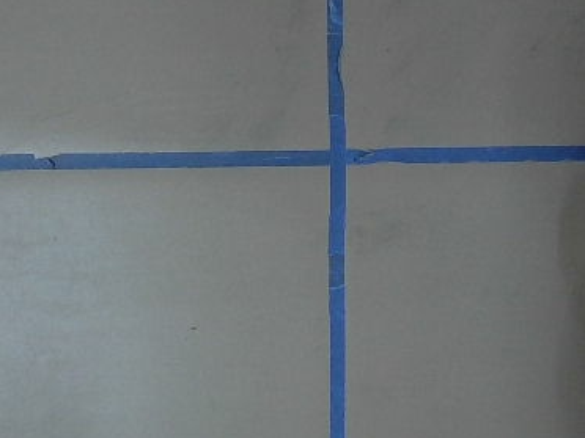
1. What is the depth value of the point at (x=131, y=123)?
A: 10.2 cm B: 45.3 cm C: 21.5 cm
B: 45.3 cm
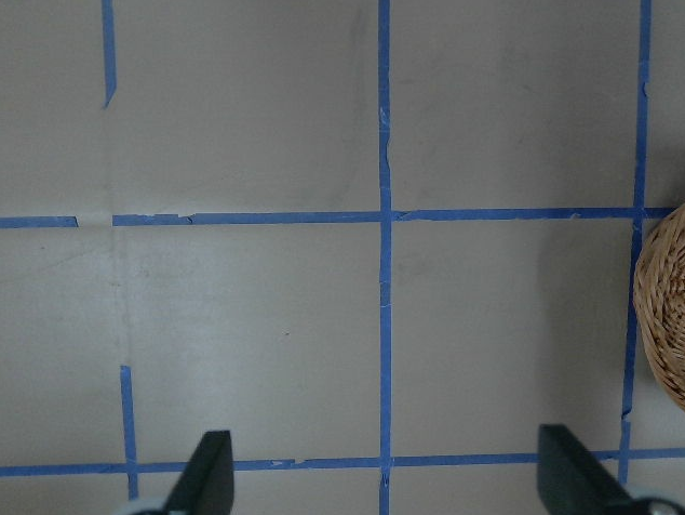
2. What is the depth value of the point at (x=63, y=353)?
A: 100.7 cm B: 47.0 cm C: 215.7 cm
B: 47.0 cm
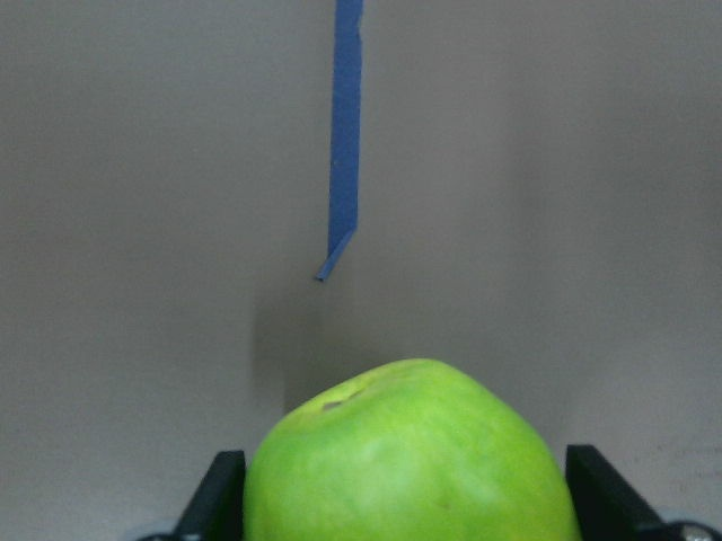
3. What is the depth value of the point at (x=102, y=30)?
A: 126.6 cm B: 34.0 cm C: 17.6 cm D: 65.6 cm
C: 17.6 cm
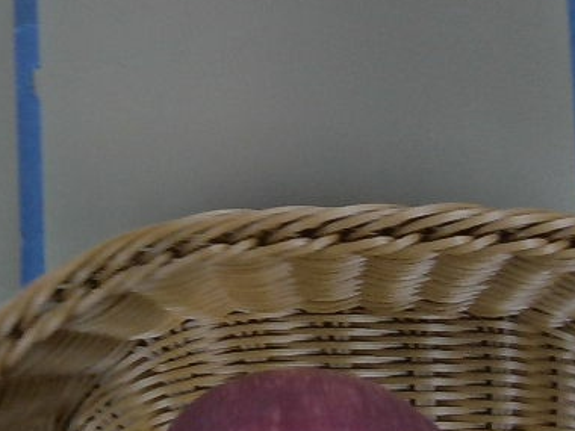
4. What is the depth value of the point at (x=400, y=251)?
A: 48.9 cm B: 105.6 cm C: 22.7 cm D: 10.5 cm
C: 22.7 cm
